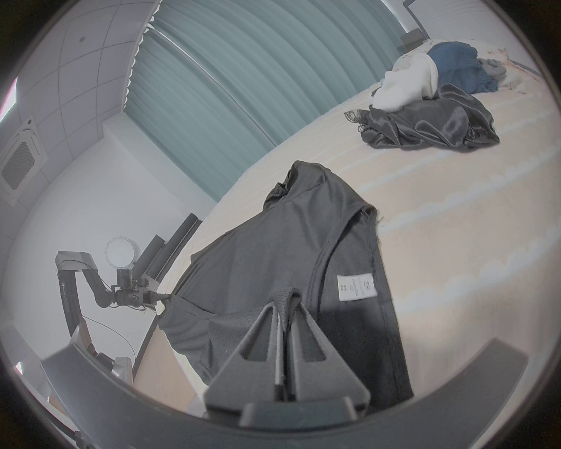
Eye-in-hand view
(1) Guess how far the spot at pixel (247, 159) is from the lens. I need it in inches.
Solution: Roughly 73.1 inches.
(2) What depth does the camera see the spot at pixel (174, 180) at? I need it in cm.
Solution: Roughly 203.9 centimetres.
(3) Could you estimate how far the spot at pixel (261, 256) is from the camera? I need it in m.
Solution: Roughly 0.240 metres.
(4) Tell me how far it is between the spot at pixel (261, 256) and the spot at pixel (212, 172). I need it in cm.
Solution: Roughly 228.1 centimetres.
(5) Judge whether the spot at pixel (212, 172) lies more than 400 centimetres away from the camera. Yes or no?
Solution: No.
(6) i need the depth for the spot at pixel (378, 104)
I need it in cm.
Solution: Roughly 19.9 centimetres.
